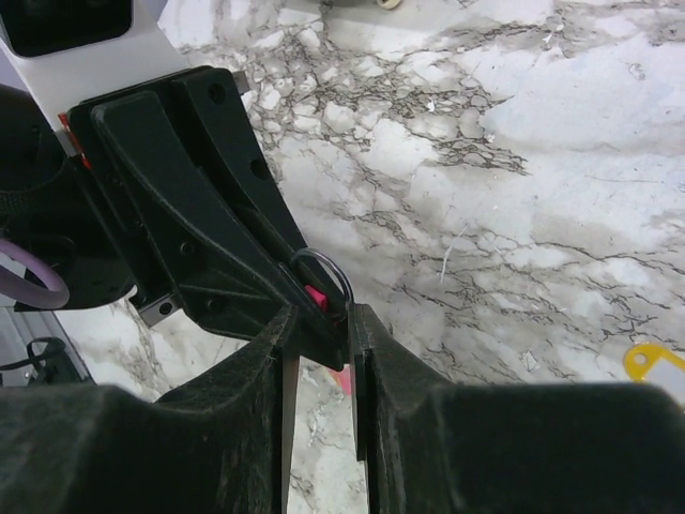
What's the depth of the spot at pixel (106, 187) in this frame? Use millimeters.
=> 156
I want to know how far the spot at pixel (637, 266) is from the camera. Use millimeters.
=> 225
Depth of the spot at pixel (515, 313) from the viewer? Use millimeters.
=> 253
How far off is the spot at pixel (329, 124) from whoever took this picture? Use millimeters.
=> 363
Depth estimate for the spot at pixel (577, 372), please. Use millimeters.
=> 229
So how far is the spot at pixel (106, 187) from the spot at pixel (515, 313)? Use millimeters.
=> 222
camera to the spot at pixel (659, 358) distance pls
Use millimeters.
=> 211
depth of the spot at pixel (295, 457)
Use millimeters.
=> 309
